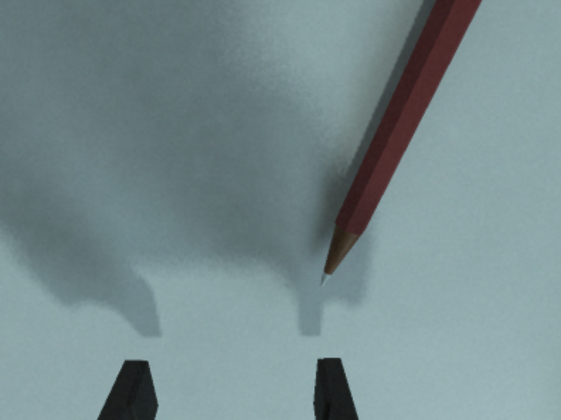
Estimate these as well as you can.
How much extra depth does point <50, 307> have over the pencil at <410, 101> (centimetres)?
3.4cm
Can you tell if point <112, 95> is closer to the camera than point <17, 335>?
yes
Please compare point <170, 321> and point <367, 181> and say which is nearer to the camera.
point <367, 181>
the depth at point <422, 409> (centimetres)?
15.8cm
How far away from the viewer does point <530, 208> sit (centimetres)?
11.7cm
